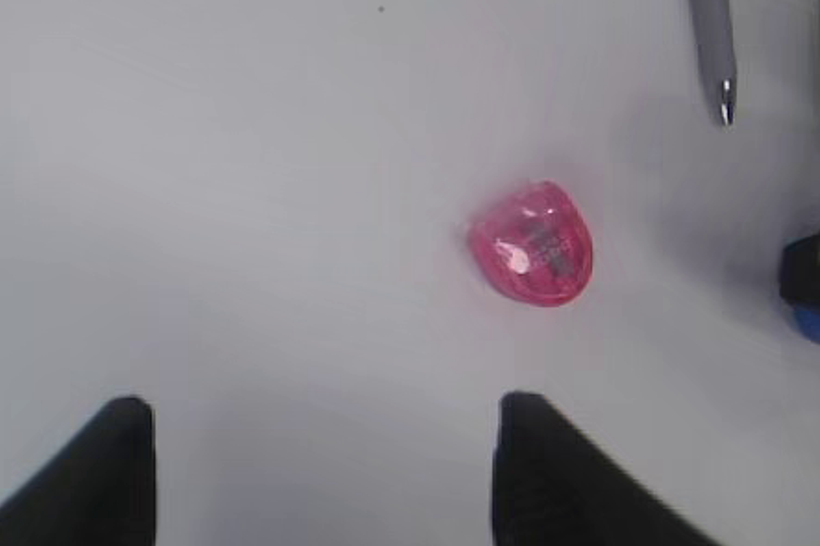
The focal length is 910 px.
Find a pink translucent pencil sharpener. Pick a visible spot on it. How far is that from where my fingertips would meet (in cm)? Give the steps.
Where the fingertips would meet: pixel (326, 461), depth ≈ 12.0 cm
Pink translucent pencil sharpener: pixel (532, 237), depth ≈ 31.7 cm
Ahead = object depth - fingertip depth = 31.7 - 12.0 = 19.7 cm
Right of the fingertips ≈ 7.5 cm
Down from the fingertips ≈ -2.6 cm
Distance = √(ahead² + right² + down²) = √(19.7² + 7.5² + (-2.6)²) = 21.2 cm
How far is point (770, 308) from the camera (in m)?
0.348
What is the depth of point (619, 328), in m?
0.338
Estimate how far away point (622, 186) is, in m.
0.337
